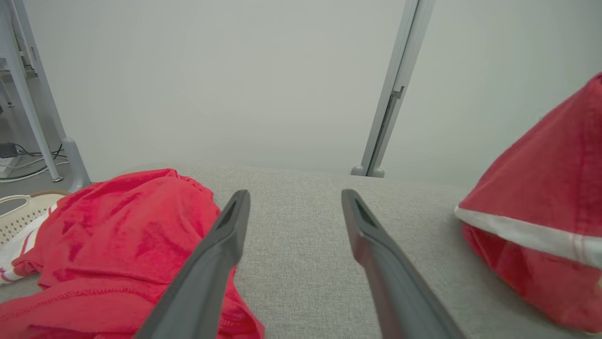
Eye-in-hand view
camera depth of the spot at pixel (67, 129) = 68.9 cm
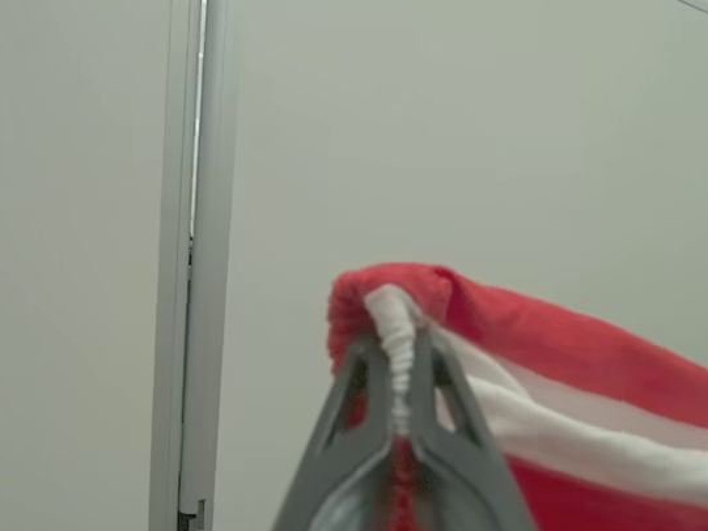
camera depth of the spot at pixel (250, 199) = 72.3 cm
